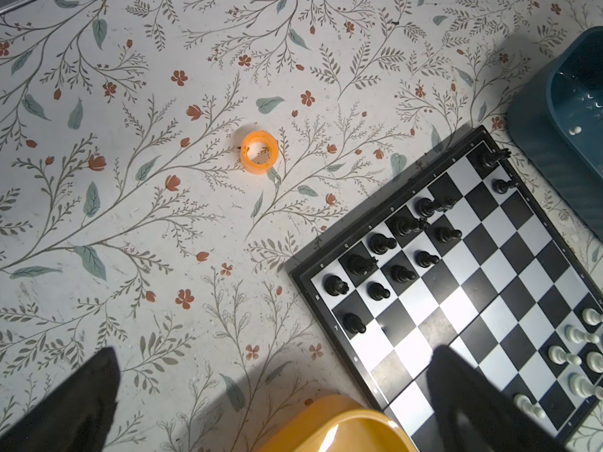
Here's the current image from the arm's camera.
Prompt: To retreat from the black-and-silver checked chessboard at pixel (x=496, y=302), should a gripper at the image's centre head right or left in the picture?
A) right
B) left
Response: B) left

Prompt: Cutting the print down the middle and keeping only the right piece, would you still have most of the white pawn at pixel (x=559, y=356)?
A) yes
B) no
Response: A) yes

